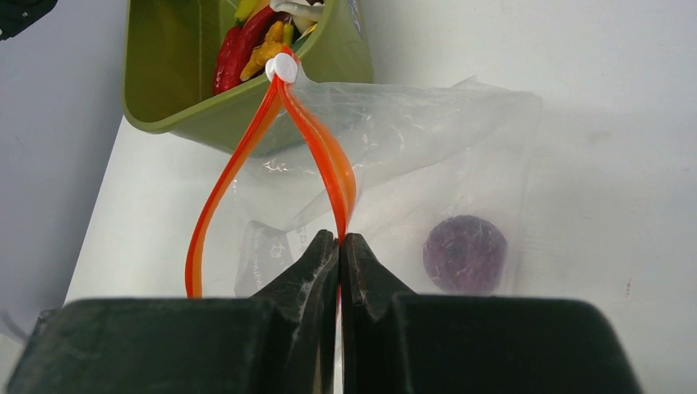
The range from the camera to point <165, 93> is 0.45 m.
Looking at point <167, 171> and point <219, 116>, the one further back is point <167, 171>.
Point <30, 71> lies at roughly 0.57 m from the camera.
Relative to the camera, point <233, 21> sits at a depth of 0.58 m.
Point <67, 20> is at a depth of 0.60 m.
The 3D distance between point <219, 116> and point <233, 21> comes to 0.31 m.
